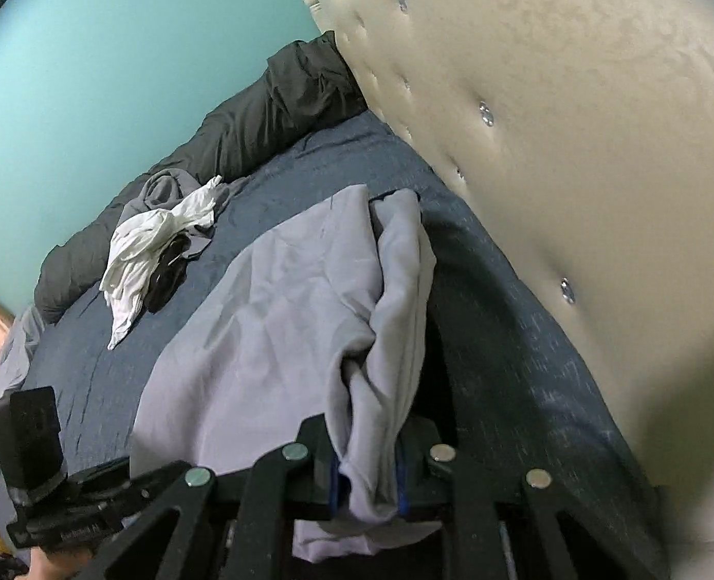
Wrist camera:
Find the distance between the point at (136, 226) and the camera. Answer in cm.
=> 62.3 centimeters
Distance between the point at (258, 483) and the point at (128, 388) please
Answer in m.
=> 0.544 meters
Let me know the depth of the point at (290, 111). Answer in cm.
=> 70.8 centimeters
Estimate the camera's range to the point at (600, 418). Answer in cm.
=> 13.3 centimeters
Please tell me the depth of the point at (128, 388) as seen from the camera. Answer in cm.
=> 42.5 centimeters
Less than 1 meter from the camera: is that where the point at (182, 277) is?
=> yes
